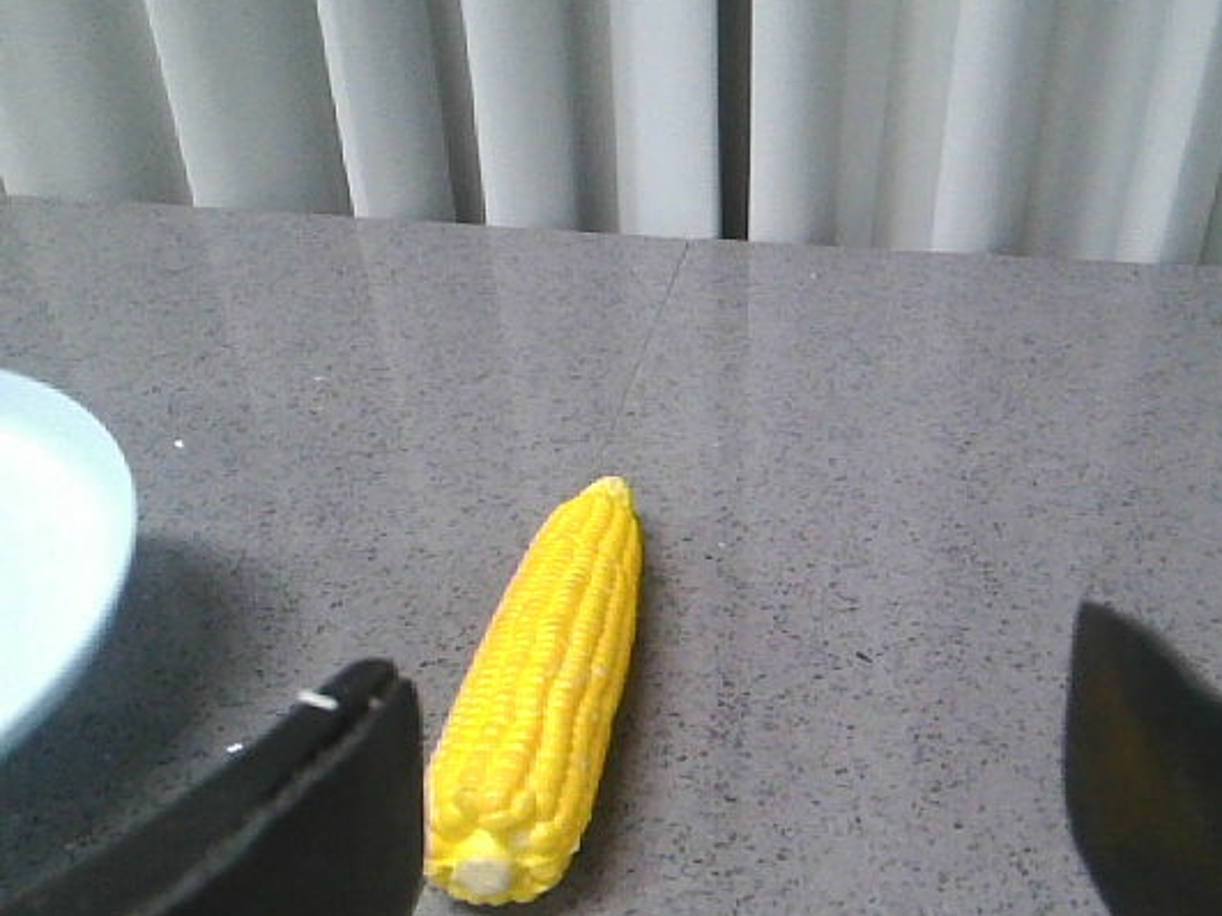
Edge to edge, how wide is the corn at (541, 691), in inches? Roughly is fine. around 2in
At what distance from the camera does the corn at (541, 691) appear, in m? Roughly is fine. around 0.32m
